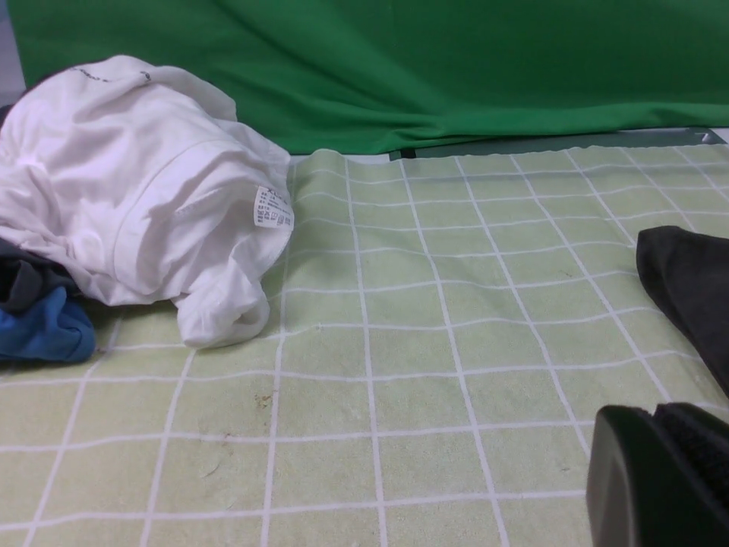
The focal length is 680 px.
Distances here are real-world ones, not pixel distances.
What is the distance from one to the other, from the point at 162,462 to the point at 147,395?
0.047 m

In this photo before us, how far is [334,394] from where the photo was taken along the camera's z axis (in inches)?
13.57

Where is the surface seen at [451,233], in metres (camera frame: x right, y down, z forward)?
(0.060, -0.028, 0.475)

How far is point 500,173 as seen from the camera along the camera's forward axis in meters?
0.554

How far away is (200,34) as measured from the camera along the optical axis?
0.553m

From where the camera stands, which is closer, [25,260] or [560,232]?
[25,260]

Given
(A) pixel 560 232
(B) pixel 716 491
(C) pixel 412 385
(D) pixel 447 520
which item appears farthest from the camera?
(A) pixel 560 232

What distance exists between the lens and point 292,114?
0.582m

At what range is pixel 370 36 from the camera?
549 millimetres

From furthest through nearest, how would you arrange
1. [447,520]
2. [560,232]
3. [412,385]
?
[560,232] → [412,385] → [447,520]

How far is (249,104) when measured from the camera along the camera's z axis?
580 mm

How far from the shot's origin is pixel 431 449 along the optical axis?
312 millimetres

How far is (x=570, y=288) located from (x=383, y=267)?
117 millimetres

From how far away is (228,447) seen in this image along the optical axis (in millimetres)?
318

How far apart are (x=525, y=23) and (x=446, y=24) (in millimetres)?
62

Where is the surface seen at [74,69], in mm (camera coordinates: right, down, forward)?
(-173, -122, 418)

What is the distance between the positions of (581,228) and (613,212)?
1.43 inches

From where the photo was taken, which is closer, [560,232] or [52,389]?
[52,389]

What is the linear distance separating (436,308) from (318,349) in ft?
0.251

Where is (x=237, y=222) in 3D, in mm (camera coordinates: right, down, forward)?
(-71, -28, 388)

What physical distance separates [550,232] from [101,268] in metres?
0.289

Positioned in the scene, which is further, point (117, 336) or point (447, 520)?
point (117, 336)

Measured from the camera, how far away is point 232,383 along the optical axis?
0.352m
